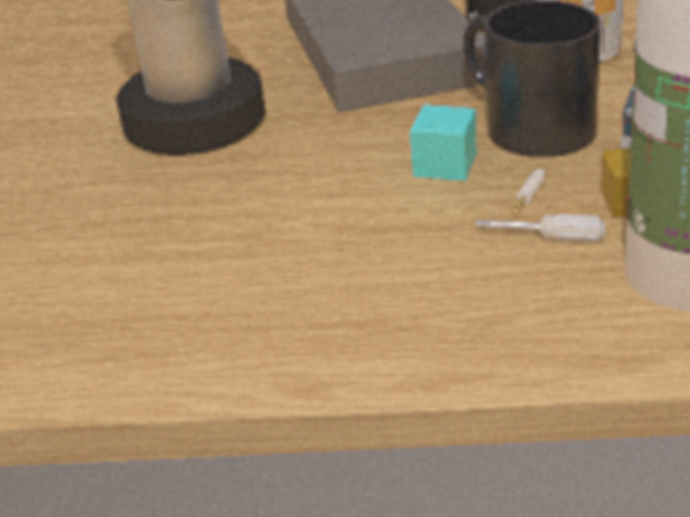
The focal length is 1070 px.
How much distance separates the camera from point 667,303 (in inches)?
24.17

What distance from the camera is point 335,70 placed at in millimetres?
829

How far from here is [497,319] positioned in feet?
2.04

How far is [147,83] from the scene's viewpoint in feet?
2.68

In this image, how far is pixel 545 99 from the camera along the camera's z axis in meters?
0.74

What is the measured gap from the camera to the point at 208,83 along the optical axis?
807mm

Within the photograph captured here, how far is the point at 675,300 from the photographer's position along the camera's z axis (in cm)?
61.0
